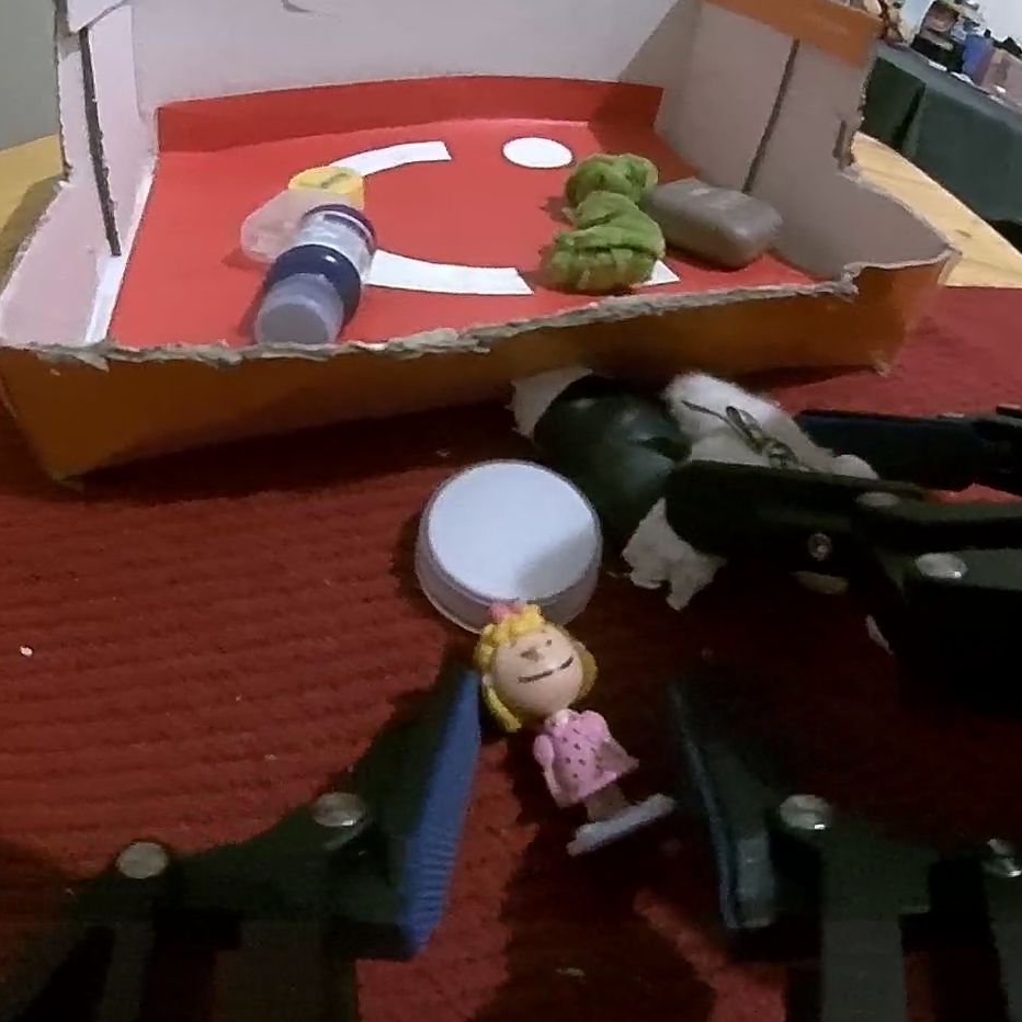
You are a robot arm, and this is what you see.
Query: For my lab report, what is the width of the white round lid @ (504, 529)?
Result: 38 mm
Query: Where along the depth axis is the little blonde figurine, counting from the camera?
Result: 117 mm
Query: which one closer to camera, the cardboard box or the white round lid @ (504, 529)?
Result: the white round lid
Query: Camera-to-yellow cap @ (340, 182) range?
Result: 218 mm
